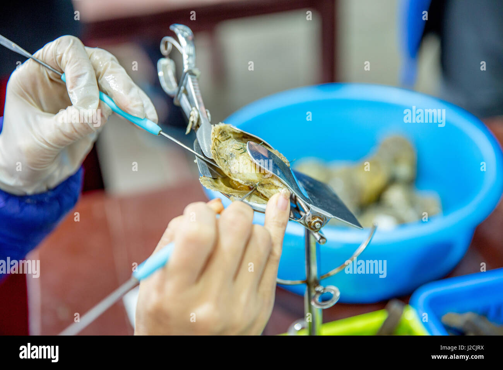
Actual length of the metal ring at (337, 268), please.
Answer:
78 mm
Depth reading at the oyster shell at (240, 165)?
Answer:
355 mm
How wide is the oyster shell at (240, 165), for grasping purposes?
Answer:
57 mm
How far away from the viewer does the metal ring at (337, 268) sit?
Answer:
403 mm
